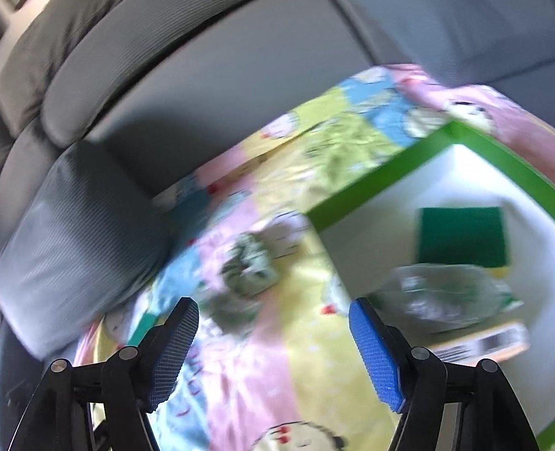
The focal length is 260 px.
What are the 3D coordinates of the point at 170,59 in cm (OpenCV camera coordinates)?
(-22.4, -35.5, 43.7)

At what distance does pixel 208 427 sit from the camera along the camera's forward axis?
0.22 meters

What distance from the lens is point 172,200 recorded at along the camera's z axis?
564mm

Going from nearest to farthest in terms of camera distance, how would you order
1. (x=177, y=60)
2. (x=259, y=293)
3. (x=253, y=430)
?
(x=253, y=430) < (x=259, y=293) < (x=177, y=60)

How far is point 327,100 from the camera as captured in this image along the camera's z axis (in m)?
0.48

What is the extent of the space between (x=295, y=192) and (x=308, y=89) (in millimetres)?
259

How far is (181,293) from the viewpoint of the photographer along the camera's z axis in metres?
0.40

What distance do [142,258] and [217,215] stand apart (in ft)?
0.55

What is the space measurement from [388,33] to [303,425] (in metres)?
0.60

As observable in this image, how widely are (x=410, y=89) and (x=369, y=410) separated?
552 mm

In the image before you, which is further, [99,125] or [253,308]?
[99,125]

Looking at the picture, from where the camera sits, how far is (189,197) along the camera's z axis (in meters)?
0.56

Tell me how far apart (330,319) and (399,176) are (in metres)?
0.16

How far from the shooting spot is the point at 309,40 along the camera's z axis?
1.449 ft

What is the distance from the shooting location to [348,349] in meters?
0.21

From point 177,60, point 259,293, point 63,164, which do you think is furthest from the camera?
point 177,60

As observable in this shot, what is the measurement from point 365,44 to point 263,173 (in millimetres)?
374

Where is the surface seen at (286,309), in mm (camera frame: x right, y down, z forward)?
(10, 92, 274)

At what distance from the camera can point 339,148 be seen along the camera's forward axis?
39.6 centimetres

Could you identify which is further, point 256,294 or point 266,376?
point 256,294

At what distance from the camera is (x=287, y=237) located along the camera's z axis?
1.111 feet

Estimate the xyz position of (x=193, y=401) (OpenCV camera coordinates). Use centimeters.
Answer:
(-10.3, 21.5, 25.4)
